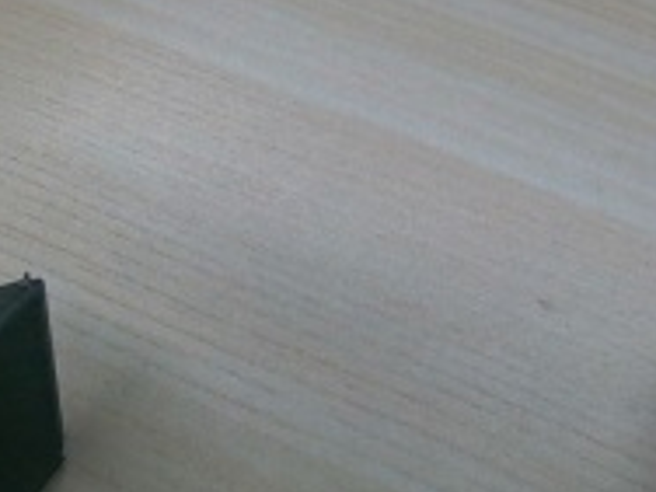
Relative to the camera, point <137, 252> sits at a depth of 114 mm.
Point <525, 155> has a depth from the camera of 122 mm.
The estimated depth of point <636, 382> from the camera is 104 mm.
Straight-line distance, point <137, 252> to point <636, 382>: 74 mm.
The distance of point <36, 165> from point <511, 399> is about 81 mm.
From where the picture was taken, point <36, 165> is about 121 mm away.
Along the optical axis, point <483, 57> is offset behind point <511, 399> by 29 mm.
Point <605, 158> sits 121 mm from the camera.
